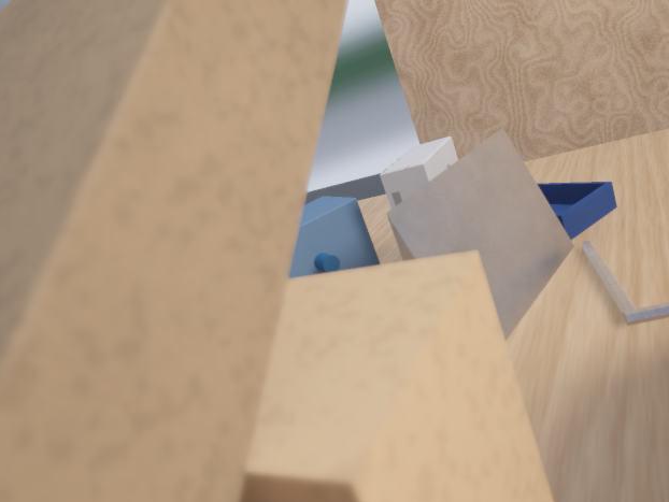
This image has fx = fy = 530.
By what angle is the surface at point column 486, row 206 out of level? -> about 73 degrees
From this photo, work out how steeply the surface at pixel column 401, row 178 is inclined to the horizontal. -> about 90 degrees
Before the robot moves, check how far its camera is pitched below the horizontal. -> about 17 degrees
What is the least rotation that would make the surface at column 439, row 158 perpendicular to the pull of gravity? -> about 89 degrees
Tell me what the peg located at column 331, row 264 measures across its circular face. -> about 0.4 inches
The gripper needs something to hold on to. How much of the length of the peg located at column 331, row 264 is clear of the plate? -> about 0.4 inches
